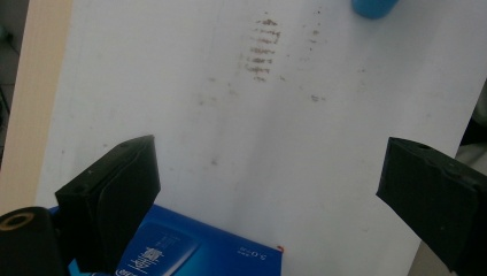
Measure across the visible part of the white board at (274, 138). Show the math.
True size: about 51.9 cm
Opposite edges: (48, 138), (460, 138)
Apparent size = 460 - 48 = 412 px
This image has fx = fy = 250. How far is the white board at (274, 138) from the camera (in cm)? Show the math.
Depth = focal length * true size / apparent size = 250 * 51.9 / 412 = 31.5 cm
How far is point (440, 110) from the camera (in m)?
0.268
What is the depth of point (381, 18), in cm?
27.1
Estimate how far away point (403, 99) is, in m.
0.273
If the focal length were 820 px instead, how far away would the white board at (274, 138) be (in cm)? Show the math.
Depth = focal length * true size / apparent size = 820 * 51.9 / 412 = 103.3 cm
